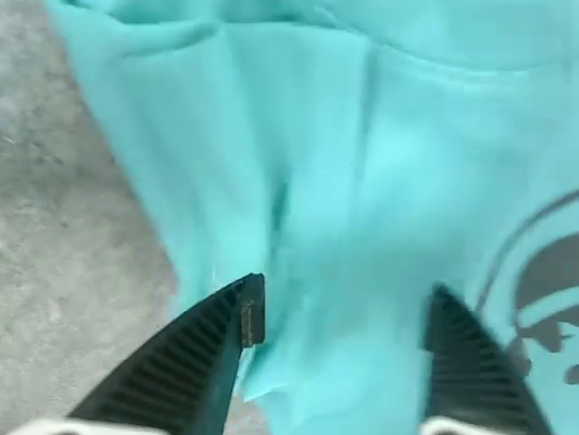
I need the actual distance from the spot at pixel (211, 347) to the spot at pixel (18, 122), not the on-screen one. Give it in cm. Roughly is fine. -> Around 10 cm, point to point.
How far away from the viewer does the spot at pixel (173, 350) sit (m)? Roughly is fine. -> I'd estimate 0.10 m.
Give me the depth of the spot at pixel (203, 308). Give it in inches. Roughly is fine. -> Roughly 4 in.
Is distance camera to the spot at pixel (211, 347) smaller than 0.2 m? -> Yep.
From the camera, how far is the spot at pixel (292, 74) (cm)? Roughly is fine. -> The camera is 13 cm from the spot at pixel (292, 74).
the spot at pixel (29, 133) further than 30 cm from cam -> Nope.
